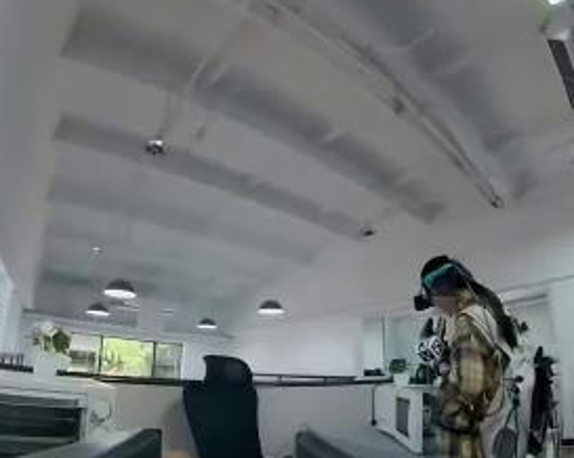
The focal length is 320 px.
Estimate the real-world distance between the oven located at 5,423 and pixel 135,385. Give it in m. 0.84 meters.
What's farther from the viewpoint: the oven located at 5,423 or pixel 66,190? Pixel 66,190.
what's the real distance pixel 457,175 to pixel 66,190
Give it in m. 5.53 meters.
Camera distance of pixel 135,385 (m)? 1.19 meters.
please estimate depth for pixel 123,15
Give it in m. 2.09 meters.
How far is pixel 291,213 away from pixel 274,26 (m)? 3.09 meters.
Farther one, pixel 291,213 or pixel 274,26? Pixel 291,213.
